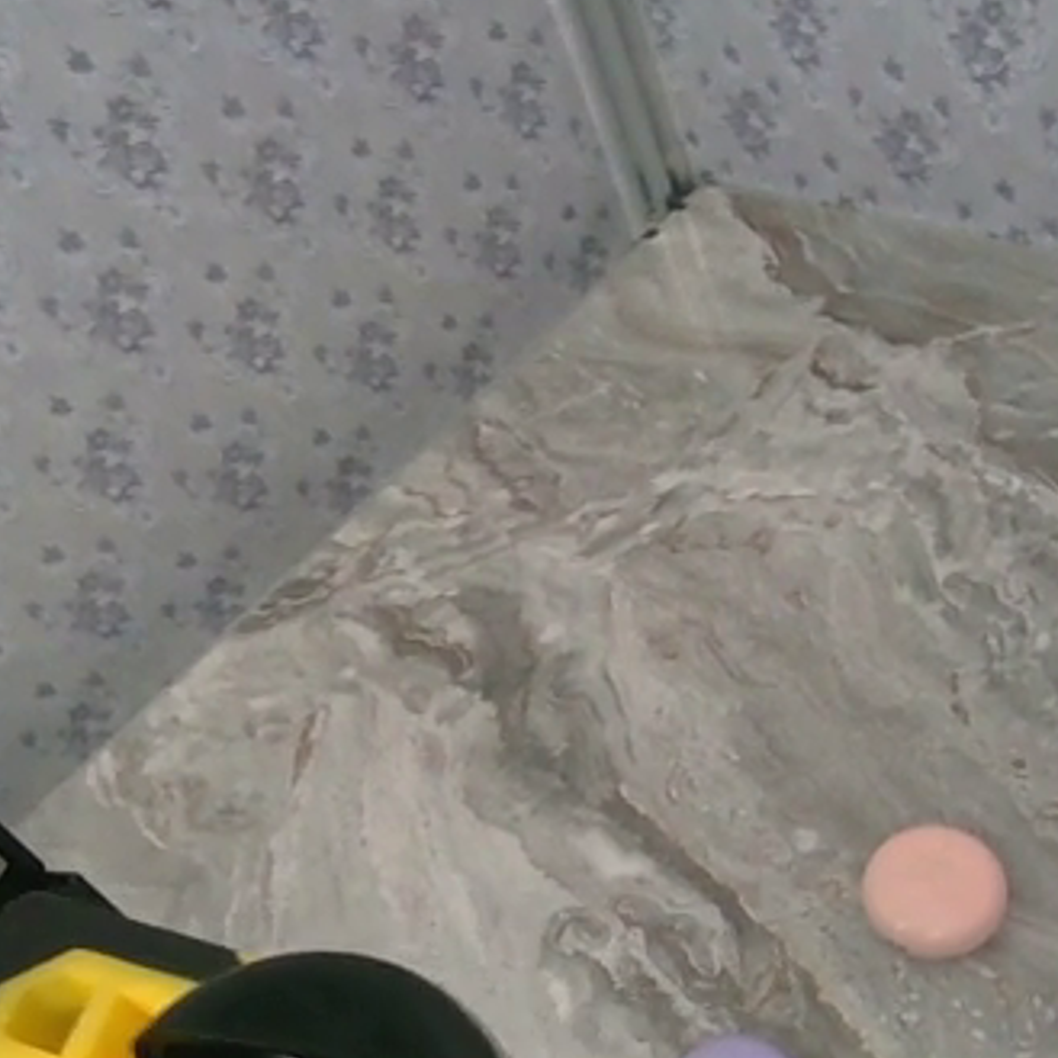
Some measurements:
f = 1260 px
Is the round pale pink disc more or less of a hazard to an arm working on the right side of the view than to one on the left?
More

If the round pale pink disc were pushed directly toward the centre of the photo, which way would it move in the image, right or left?
Left

